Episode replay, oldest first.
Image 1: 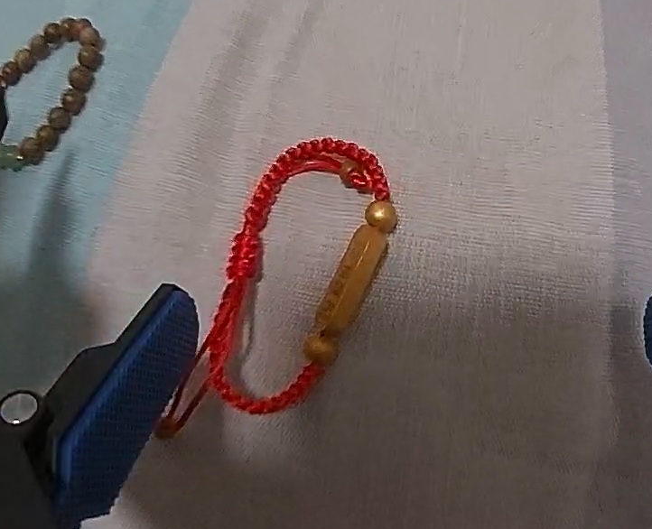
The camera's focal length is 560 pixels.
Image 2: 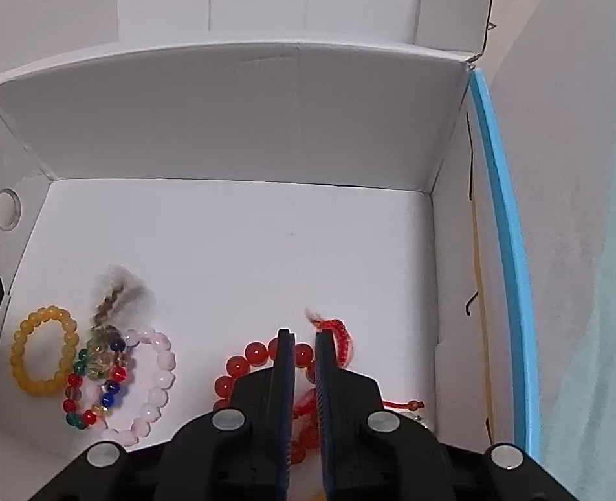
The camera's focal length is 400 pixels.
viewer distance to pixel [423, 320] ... 240 millimeters
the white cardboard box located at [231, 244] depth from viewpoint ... 271 millimeters
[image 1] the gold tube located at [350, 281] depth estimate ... 141 millimeters
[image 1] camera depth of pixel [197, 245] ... 157 millimeters
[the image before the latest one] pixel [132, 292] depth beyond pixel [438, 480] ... 24 millimeters
